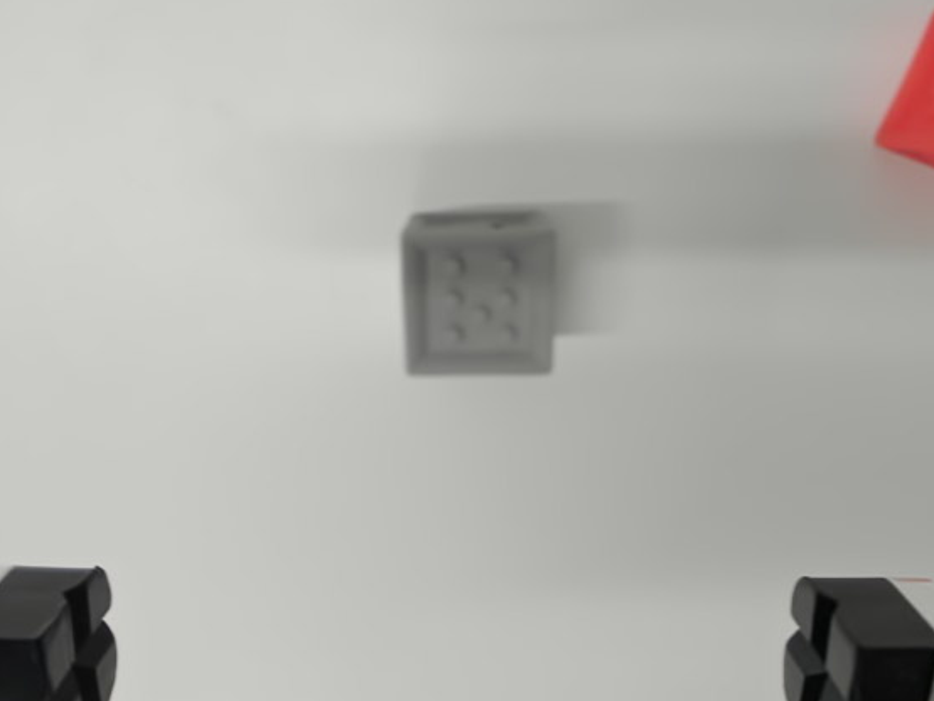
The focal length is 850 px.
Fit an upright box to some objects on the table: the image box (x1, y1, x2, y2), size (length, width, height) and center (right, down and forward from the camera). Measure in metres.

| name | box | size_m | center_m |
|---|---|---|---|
| gray cube | [403, 211, 556, 374] | [0.055, 0.054, 0.052] | [0.006, -0.025, 0.333] |

